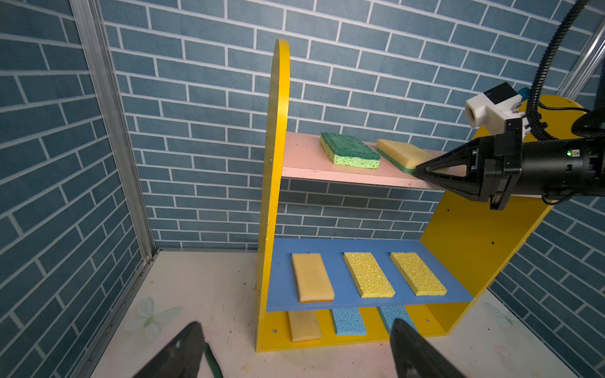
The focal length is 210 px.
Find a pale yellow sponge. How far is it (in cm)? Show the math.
Position in the image: (370, 280)
Edges: (358, 252), (379, 297)
Size in pixels = sqrt((379 - 358)**2 + (297 - 252)**2) = 50 px
True size ~ 11.4 cm
Distance = focal length * true size / size in pixels = 210 * 11.4 / 50 = 47.9 cm
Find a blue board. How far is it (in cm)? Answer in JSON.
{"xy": [282, 301], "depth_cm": 42.4}
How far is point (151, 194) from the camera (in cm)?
62.2
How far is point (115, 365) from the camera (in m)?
0.421
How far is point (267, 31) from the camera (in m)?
0.468
